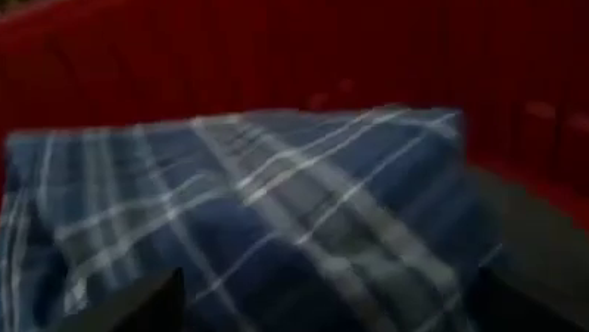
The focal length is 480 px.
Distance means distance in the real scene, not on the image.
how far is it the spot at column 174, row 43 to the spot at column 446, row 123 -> 22 cm or so.
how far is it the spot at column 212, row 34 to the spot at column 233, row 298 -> 24 cm or so.
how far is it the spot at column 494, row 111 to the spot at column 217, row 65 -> 23 cm or so.
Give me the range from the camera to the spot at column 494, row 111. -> Somewhere near 40 cm.
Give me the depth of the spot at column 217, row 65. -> Roughly 32 cm.
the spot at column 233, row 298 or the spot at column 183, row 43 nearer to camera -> Pretty sure it's the spot at column 233, row 298.
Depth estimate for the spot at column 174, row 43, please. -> Around 30 cm.
